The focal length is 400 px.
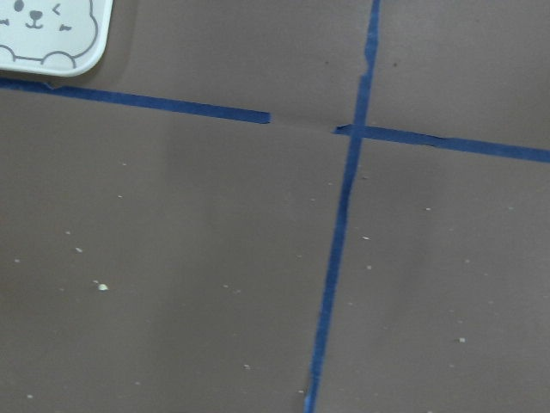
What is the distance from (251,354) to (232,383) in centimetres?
2.9

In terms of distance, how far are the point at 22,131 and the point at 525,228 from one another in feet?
1.40

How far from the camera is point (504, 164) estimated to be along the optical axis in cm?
31.3

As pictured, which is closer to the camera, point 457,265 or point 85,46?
point 457,265

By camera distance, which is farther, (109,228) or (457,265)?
(109,228)

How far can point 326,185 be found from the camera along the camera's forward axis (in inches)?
12.78

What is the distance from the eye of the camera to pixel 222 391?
326 millimetres

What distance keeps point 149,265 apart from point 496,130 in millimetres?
303

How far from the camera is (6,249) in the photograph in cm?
34.5

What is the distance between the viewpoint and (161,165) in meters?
0.34

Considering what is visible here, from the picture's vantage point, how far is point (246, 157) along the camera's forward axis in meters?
0.33

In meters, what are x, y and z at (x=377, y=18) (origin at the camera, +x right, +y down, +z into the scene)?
(0.083, -0.152, 0.324)

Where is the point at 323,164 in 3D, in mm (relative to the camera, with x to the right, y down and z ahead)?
(39, -33, 325)

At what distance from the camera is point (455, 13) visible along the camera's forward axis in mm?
319

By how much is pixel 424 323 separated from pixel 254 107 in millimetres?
222

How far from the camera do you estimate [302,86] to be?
32.9cm

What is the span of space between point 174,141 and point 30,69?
0.14 meters

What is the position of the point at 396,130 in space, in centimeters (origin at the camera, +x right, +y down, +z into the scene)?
(9.7, -6.0, 32.0)

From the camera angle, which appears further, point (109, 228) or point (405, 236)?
point (109, 228)

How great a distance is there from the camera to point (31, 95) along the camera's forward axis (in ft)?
1.14

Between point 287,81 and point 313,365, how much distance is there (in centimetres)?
23.3
